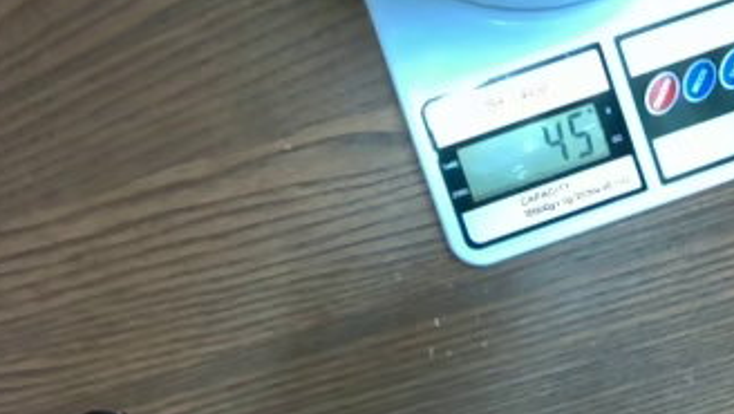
Checking: how far is point (25, 211) from my camera right now (inches)? Just the number.
Answer: 11.9
Checking: how far is point (115, 30) from my camera right now (inches)? Just the number.
Answer: 11.8
Checking: how far is point (491, 135) from my camera right now (inches)? Just the number.
Answer: 10.0
Checking: how far is point (34, 278) from my camera right now (inches)? Just the number.
Answer: 11.8
Checking: how far is point (419, 164) from my camera right now (inches)? Just the number.
Answer: 10.9
Checking: how far is point (220, 164) from my camera right now (inches)? Just the number.
Answer: 11.4
Taking depth into account, what's the distance between point (115, 30) and point (99, 240) (inches)? Just the number.
Answer: 3.2
